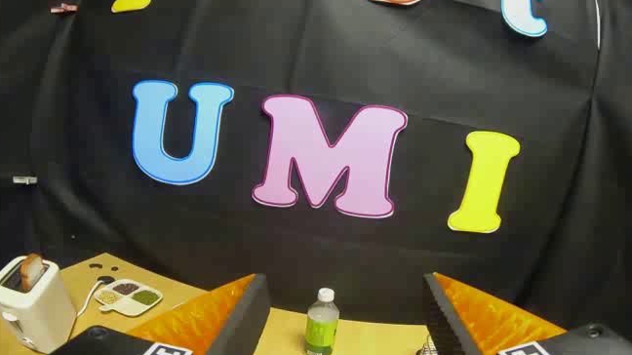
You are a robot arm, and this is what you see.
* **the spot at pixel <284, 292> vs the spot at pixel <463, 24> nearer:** the spot at pixel <463, 24>
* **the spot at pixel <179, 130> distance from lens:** 0.82 metres
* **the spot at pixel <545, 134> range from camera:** 0.71 metres
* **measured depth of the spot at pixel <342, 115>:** 0.76 metres
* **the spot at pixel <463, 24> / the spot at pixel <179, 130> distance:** 0.84 metres
